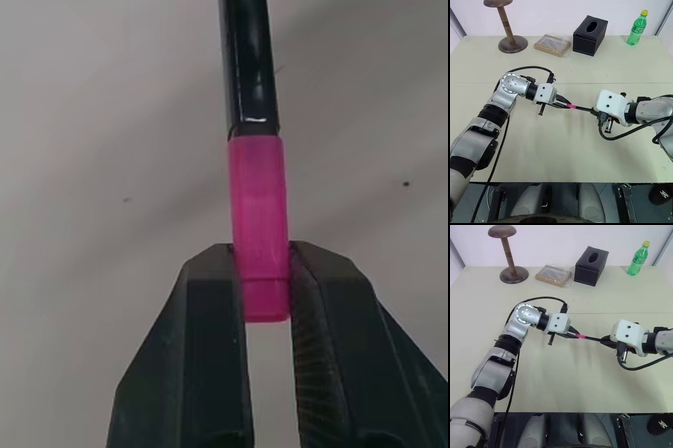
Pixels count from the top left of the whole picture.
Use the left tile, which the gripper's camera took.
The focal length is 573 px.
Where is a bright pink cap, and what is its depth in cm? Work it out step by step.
Position in the image: (260, 206)
Opposite edges: (255, 136), (263, 322)
Apparent span = sqrt((263 - 255)^2 + (322 - 136)^2) = 186 px
Actual span ≈ 3.3 cm
Depth = focal length * actual span / apparent span = 573 * 3.3 / 186 = 10.2 cm
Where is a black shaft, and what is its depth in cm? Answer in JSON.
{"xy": [245, 42], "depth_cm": 10.9}
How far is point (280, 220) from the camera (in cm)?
9.8
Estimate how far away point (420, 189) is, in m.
0.179
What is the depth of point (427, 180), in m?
0.179
